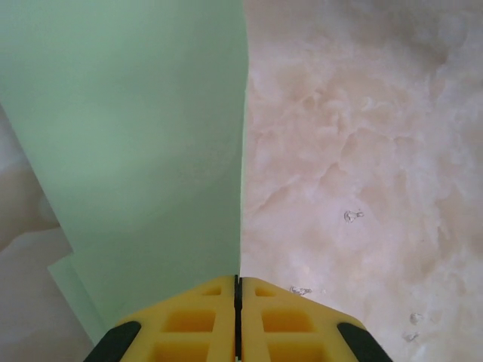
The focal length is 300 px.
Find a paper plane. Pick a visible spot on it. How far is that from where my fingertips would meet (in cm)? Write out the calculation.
Where the fingertips would meet: at (239, 291), depth ≈ 9.4 cm
Paper plane: at (143, 128), depth ≈ 12.7 cm
Ahead = object depth - fingertip depth = 12.7 - 9.4 = 3.3 cm
Right of the fingertips ≈ -4.1 cm
Down from the fingertips ≈ -5.8 cm
Distance = √(ahead² + right² + down²) = √(3.3² + (-4.1)² + (-5.8)²) = 7.8 cm
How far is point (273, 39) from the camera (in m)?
0.167
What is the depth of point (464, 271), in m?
0.193
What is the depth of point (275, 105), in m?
0.159
